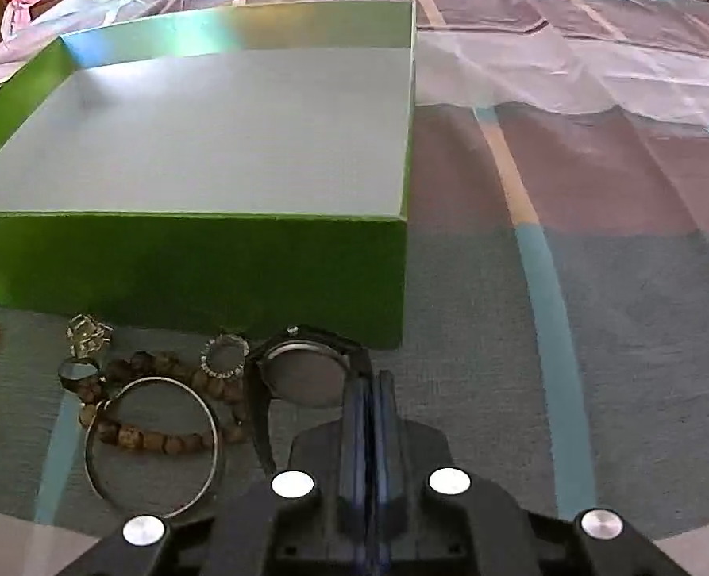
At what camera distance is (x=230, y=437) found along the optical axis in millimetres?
180

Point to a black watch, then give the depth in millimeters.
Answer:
[308,374], 146 millimeters

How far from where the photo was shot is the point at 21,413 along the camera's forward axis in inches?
7.29

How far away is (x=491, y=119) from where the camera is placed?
11.85 inches

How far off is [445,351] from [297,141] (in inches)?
6.49

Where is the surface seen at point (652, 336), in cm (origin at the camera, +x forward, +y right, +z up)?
(19.5, 13.6, -2.4)

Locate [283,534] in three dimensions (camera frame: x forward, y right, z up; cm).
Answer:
(6.4, -1.0, -3.6)

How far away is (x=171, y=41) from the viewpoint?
0.977 feet

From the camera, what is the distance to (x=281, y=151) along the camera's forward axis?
285 millimetres

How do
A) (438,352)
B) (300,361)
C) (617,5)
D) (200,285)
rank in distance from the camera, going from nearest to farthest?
(300,361) < (200,285) < (438,352) < (617,5)

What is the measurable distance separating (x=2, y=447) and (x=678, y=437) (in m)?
0.296

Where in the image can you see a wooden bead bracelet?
(156,438)

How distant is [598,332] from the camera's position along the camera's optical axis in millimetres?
198

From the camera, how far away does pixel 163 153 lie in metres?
0.293

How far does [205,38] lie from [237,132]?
77mm

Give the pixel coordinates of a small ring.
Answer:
(225, 355)

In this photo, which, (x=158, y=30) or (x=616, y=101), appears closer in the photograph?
(x=158, y=30)

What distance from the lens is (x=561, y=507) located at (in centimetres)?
15.5

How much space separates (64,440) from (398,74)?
285 millimetres

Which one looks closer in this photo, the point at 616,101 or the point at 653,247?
the point at 653,247
